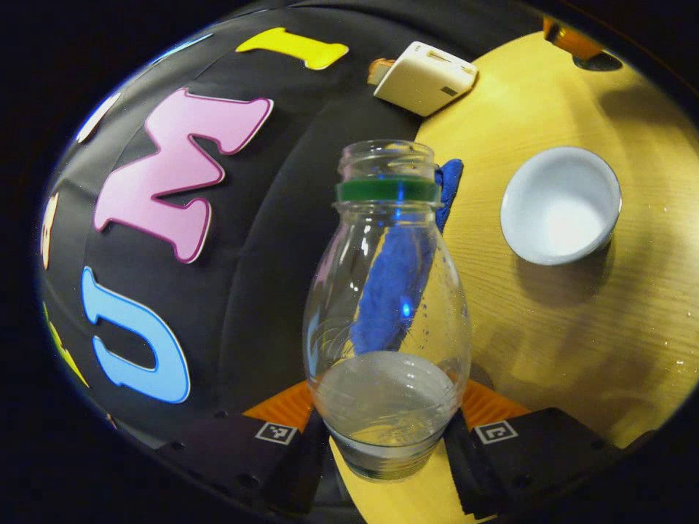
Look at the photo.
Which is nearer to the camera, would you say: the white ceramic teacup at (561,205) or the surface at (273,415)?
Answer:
surface at (273,415)
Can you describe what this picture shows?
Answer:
A gripper with black and orange fingers holds a clear bottle with some clear liquid in it, above a wooden surface with a white cup and a blue cloth-like item, beside a black covering with large colorful letters.
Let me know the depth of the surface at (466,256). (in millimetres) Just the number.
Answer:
210
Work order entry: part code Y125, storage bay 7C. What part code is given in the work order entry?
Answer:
Y125
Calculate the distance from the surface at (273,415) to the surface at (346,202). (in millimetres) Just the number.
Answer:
101
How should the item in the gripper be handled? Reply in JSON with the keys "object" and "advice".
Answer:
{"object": "clear bottle", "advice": "Keep it upright and grip it gently, because it is open and has liquid inside."}
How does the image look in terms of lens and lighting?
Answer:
It is a wide fisheye view with dark corners, and the light is bright enough to see the main objects clearly.
